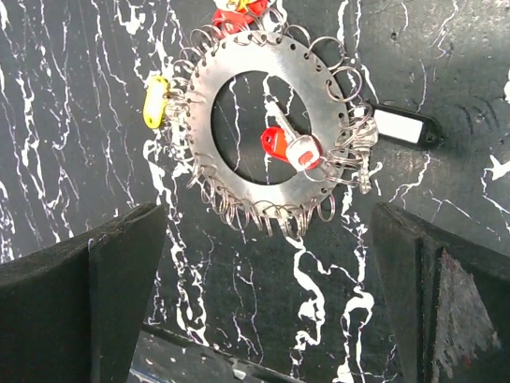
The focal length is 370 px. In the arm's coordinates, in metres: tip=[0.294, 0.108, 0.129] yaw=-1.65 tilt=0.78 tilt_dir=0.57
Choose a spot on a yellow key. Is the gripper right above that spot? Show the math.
Yellow key: at (155, 102)
Spot straight below the gripper: (347, 146)
Error right in the image ~ -0.171 m
Error up in the image ~ 0.017 m
Image right, in the arm's axes = (cos(yaw), sin(yaw)) = (cos(-1.65), sin(-1.65)) = (-0.079, -0.997)
Image up, in the arm's axes = (-sin(yaw), cos(yaw)) = (0.997, -0.079)
Move = error right * image right + error up * image up = -0.171 * (-0.079, -0.997) + 0.017 * (0.997, -0.079) = (0.030, 0.169) m
New position = tip + move = (0.294, 0.108) + (0.030, 0.169) = (0.324, 0.277) m
Length of the move = sqrt(0.030**2 + 0.169**2) = 0.172 m
Lined up (within 0.02 m)? 0.172 >= 0.02, so no
